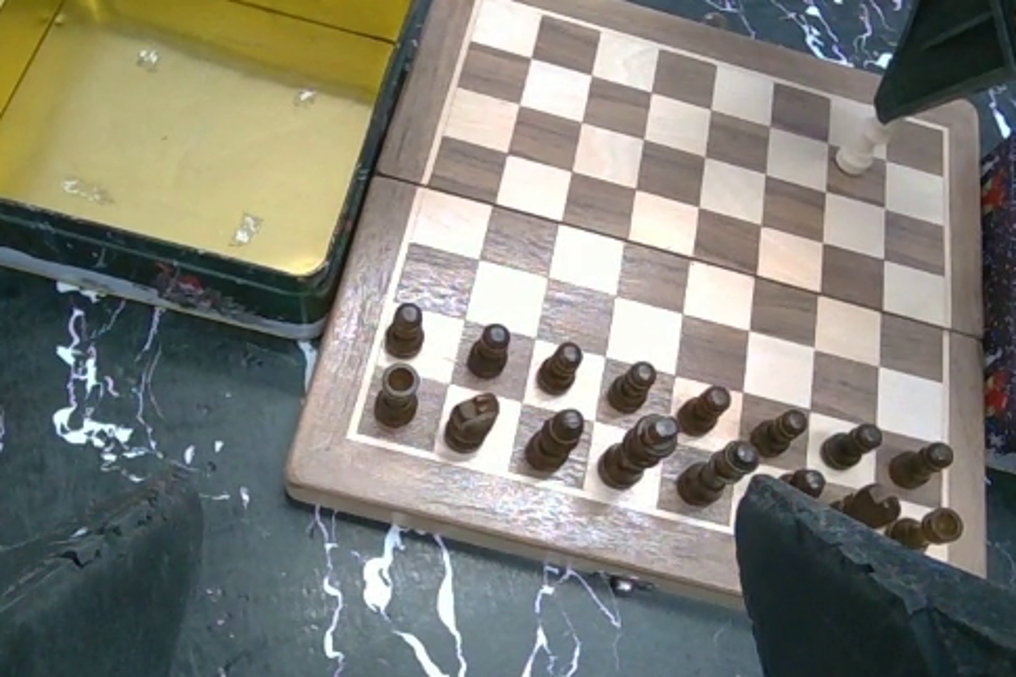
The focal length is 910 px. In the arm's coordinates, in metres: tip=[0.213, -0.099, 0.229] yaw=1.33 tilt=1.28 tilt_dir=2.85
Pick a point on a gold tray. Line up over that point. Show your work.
Gold tray: pixel (149, 105)
Where the gripper would land: (380, 647)
Error right in the picture ≈ -0.118 m
Error up in the picture ≈ 0.242 m
Picture right, in the arm's axes = (cos(yaw), sin(yaw)) = (cos(1.33), sin(1.33)) = (0.238, 0.971)
Picture up, in the arm's axes = (-sin(yaw), cos(yaw)) = (-0.971, 0.238)
Move = error right · picture right + error up · picture up = -0.118 · (0.238, 0.971) + 0.242 · (-0.971, 0.238) = (-0.263, -0.057) m
Goal = tip + move = (0.213, -0.099) + (-0.263, -0.057) = (-0.050, -0.156) m
Distance to move = √((-0.263)² + (-0.057)²) = 0.269 m
Lined up before moving (within 0.02 m)? 0.269 ≥ 0.02, so no
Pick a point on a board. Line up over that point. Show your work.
Board: pixel (617, 209)
Where the gripper would land: (380, 647)
Error right in the picture ≈ 0.097 m
Error up in the picture ≈ 0.191 m
Picture right, in the arm's axes = (cos(yaw), sin(yaw)) = (cos(1.33), sin(1.33)) = (0.238, 0.971)
Picture up, in the arm's axes = (-sin(yaw), cos(yaw)) = (-0.971, 0.238)
Move = error right · picture right + error up · picture up = 0.097 · (0.238, 0.971) + 0.191 · (-0.971, 0.238) = (-0.162, 0.140) m
Goal = tip + move = (0.213, -0.099) + (-0.162, 0.140) = (0.051, 0.041) m
Distance to move = √((-0.162)² + 0.140²) = 0.214 m
Lined up before moving (within 0.02 m)? 0.214 ≥ 0.02, so no
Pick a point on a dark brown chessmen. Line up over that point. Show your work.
Dark brown chessmen: pixel (642, 450)
Where the gripper would land: (380, 647)
Error right in the picture ≈ 0.089 m
Error up in the picture ≈ 0.065 m
Picture right, in the arm's axes = (cos(yaw), sin(yaw)) = (cos(1.33), sin(1.33)) = (0.238, 0.971)
Picture up, in the arm's axes = (-sin(yaw), cos(yaw)) = (-0.971, 0.238)
Move = error right · picture right + error up · picture up = 0.089 · (0.238, 0.971) + 0.065 · (-0.971, 0.238) = (-0.042, 0.102) m
Goal = tip + move = (0.213, -0.099) + (-0.042, 0.102) = (0.171, 0.003) m
Distance to move = √((-0.042)² + 0.102²) = 0.110 m
Lined up before moving (within 0.02 m)? 0.110 ≥ 0.02, so no
